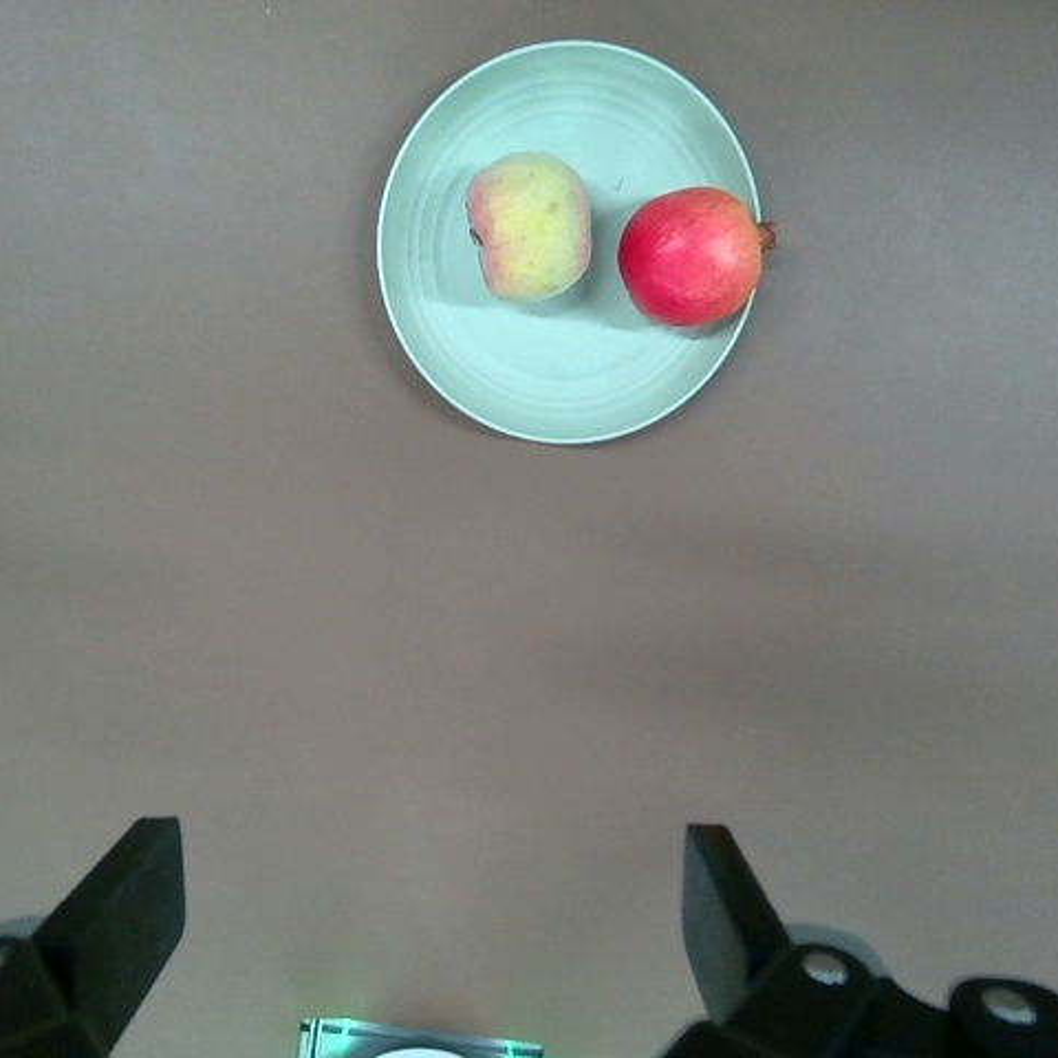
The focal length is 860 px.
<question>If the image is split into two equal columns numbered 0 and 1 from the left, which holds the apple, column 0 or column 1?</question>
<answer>Column 1.</answer>
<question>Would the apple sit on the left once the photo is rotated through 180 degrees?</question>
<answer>Yes.</answer>
